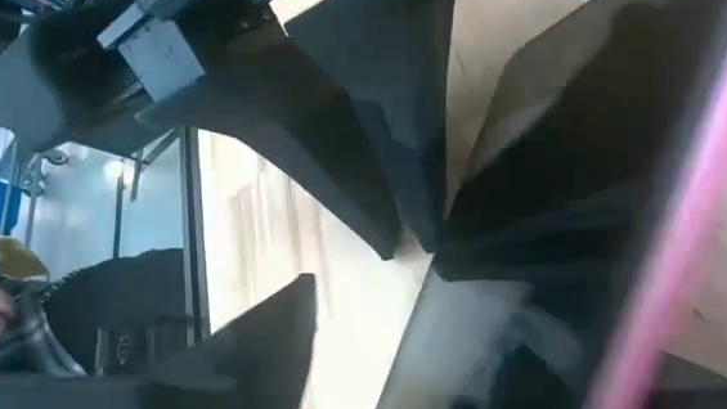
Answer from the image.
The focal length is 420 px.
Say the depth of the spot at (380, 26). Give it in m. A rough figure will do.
0.09 m.

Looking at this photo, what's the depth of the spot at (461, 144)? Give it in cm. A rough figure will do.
12 cm.

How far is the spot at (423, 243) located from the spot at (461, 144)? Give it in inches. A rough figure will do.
1 in.

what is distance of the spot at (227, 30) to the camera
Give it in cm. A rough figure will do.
9 cm.

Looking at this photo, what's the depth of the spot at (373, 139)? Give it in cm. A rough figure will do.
11 cm.

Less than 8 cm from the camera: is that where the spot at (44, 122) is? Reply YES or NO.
NO.

